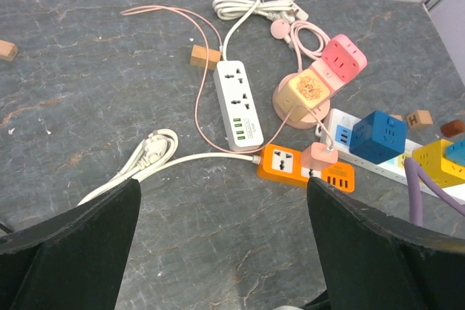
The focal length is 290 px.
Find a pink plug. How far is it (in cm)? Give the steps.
Position in the image: (319, 155)
Opposite edges: (300, 156), (337, 156)
Span in the image = 337 - 300 = 37 px
True span ~ 5.4 cm
Depth = focal length * true span / span in the image = 290 * 5.4 / 37 = 42.3 cm
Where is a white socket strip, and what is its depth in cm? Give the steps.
Position in the image: (244, 134)
Opposite edges: (221, 109), (252, 101)
Span in the image = sqrt((252 - 221)**2 + (109 - 101)**2) = 32 px
True span ~ 5.4 cm
Depth = focal length * true span / span in the image = 290 * 5.4 / 32 = 48.9 cm
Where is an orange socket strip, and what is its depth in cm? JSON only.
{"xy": [279, 168], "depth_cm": 45.1}
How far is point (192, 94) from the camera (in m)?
0.496
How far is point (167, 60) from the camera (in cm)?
50.8
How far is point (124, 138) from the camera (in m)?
0.441
